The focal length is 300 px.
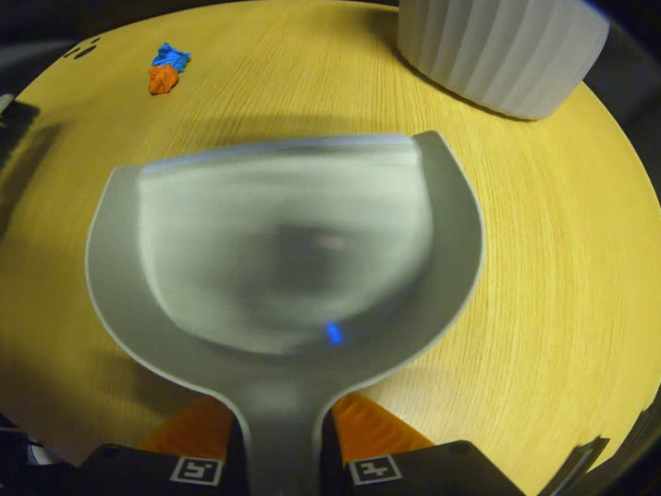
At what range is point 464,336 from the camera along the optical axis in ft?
0.489

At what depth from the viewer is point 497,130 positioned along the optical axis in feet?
0.681

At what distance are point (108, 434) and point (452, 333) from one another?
222 millimetres

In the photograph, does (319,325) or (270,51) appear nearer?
(319,325)

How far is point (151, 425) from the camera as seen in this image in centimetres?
11.7

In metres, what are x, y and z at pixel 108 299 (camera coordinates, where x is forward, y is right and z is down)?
(0.109, -0.104, 0.028)

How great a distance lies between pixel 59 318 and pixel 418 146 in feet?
0.897

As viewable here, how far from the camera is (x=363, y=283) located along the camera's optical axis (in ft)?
0.497

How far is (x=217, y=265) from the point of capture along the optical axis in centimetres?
15.1

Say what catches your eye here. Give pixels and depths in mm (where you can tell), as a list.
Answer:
- white dustpan (281, 241): 156 mm
- white ribbed garbage bin (493, 28)

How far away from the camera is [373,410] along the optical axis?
0.103 metres

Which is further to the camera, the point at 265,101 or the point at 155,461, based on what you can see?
the point at 265,101

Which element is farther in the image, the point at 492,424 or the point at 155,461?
the point at 492,424

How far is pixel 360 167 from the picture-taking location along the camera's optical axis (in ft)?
0.550

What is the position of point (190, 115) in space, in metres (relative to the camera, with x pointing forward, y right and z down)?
(0.197, -0.107, -0.124)

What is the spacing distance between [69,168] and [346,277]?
257 millimetres

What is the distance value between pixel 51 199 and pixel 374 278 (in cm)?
27.0

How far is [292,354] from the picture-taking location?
13.5 cm
